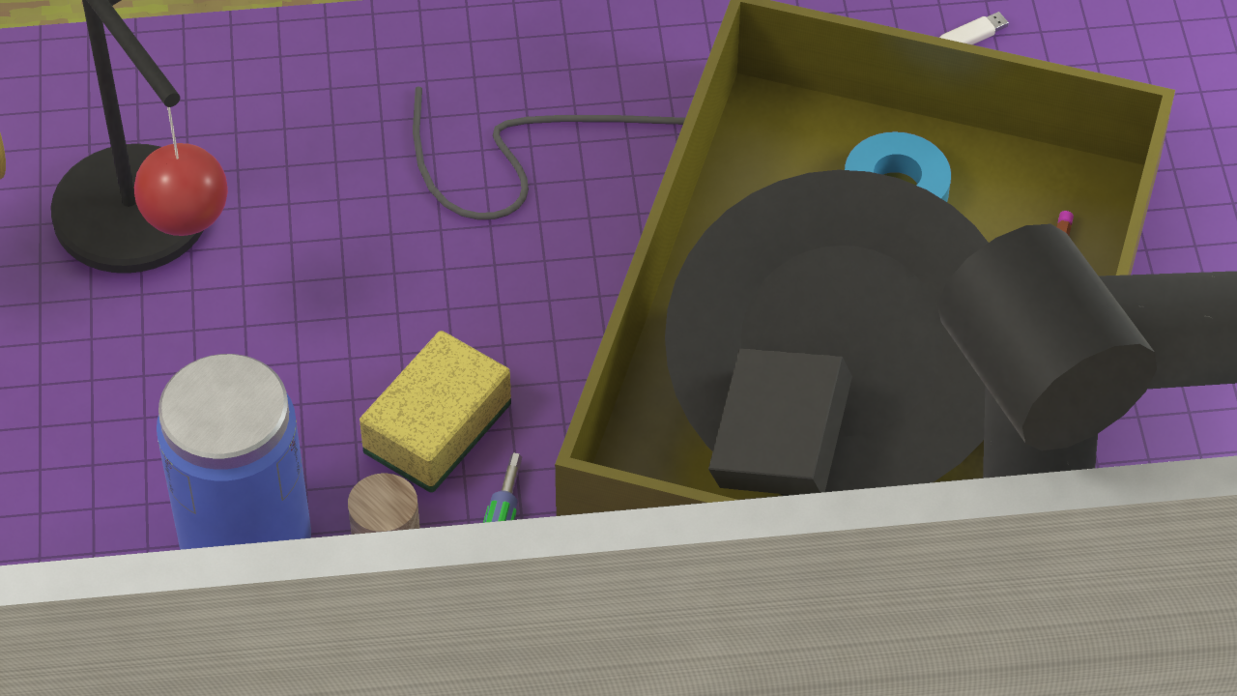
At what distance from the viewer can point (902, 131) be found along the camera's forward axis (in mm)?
2127

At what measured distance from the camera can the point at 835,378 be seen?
1881 mm

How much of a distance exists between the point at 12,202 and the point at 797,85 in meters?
0.536

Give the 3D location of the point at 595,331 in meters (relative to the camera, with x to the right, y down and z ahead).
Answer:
(-0.015, -0.011, 2.030)

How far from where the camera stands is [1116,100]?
2.068 m

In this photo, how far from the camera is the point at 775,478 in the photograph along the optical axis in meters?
1.867

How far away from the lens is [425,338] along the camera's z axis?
2.026 metres

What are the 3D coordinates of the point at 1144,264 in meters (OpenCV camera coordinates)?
(0.346, -0.055, 2.064)

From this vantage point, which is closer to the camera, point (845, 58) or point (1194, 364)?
point (1194, 364)

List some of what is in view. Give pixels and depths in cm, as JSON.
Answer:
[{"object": "sponge", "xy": [436, 411], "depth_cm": 194.6}, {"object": "cylinder", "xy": [383, 505], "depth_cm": 190.6}]

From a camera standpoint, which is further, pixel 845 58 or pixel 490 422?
pixel 845 58

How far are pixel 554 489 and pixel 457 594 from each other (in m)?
0.606

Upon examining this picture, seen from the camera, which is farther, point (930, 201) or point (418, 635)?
point (930, 201)

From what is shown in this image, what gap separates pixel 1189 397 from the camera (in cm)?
200.0

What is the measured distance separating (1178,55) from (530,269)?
1.585 ft

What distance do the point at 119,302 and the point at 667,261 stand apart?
14.09 inches

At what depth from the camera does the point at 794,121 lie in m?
2.132

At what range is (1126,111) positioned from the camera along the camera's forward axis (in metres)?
2.074
